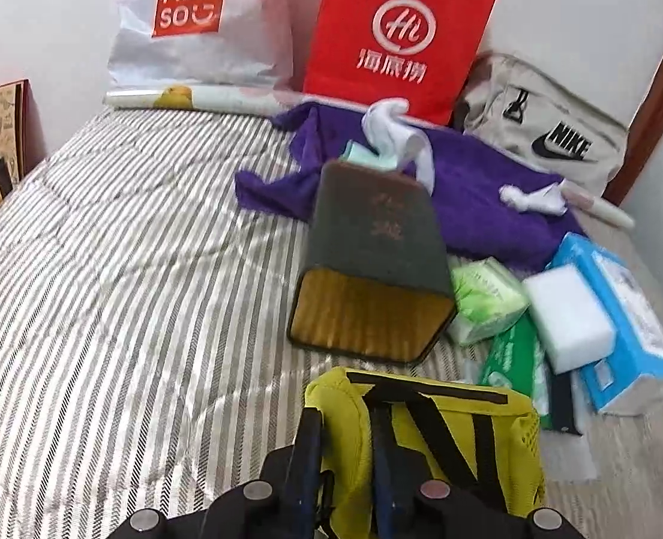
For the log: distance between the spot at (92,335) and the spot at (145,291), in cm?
4.5 centimetres

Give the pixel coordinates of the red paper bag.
(398,29)

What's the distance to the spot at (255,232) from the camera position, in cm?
27.2 centimetres

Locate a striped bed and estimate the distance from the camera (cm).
(80,269), 20.9 centimetres

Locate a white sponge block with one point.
(569,317)

